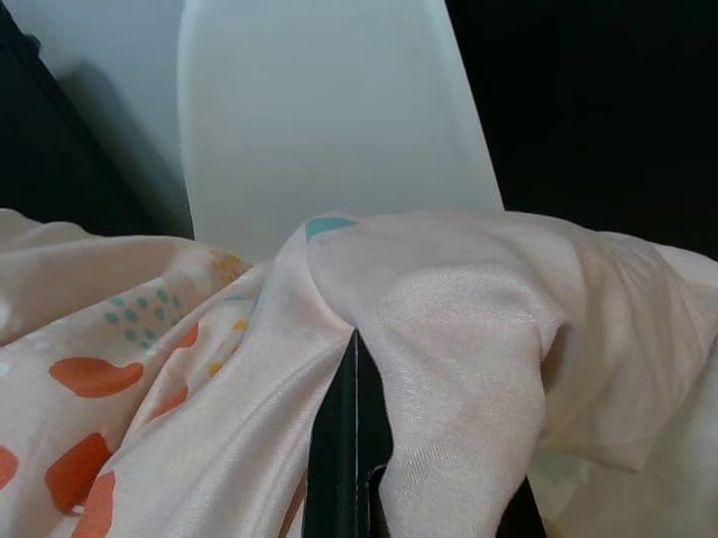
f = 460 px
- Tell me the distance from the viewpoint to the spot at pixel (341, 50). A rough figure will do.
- 0.40 m
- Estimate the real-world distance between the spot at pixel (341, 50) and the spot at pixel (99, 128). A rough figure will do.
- 0.60 m
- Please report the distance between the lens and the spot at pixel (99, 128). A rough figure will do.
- 0.80 m
